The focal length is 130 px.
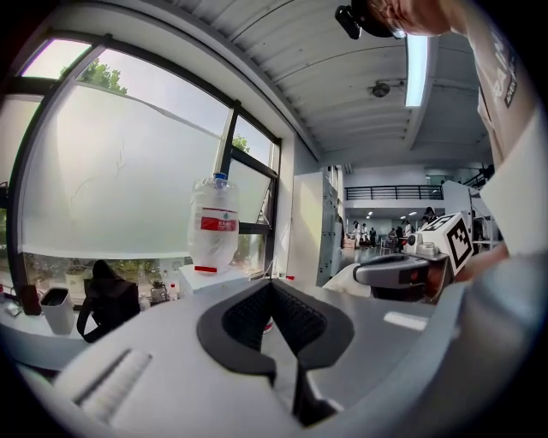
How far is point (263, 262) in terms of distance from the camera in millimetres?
1850

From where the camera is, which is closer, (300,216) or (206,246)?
(206,246)

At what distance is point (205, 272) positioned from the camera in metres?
0.564

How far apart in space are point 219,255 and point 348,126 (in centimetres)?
264.6

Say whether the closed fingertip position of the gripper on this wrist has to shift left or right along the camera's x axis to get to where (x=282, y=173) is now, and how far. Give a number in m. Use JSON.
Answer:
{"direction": "right", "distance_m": 0.154}

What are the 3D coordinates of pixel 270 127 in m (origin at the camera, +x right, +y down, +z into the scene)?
(-0.031, -1.382, 1.724)

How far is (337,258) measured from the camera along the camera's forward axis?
7.351 feet

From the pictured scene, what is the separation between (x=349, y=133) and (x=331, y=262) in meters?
2.334

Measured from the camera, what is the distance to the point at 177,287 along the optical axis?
0.927m

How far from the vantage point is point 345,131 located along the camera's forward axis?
190.7 cm

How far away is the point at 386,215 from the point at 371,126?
160.67 inches

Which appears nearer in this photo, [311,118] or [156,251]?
[156,251]

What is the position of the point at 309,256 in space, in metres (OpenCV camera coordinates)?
(0.458, 0.472, 1.517)

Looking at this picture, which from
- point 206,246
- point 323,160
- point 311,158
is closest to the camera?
point 206,246

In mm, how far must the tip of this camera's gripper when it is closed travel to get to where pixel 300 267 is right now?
1606

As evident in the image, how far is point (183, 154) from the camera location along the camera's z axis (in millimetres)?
939

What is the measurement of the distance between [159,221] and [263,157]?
1.574m

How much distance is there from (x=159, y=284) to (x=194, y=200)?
30.24 inches

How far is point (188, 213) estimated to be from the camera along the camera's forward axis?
1025 mm

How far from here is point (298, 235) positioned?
1641 millimetres

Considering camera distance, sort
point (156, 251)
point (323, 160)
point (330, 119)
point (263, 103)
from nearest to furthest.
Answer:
point (156, 251), point (263, 103), point (330, 119), point (323, 160)

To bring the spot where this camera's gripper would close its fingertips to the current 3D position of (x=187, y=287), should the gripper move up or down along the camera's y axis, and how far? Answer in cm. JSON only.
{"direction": "down", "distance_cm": 26.5}

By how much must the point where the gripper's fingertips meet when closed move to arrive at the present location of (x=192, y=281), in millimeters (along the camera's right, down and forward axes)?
(-362, 227, 377)

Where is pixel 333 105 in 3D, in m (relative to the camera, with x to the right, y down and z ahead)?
(0.892, -1.640, 1.424)

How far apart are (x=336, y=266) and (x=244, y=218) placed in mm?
1914

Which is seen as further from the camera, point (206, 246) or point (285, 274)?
point (285, 274)

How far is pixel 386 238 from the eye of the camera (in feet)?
12.299
